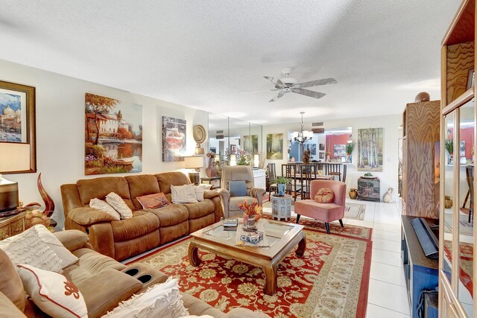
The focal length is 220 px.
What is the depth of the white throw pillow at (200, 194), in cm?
413.3
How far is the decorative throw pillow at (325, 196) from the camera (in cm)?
399.2
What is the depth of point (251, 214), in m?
2.768
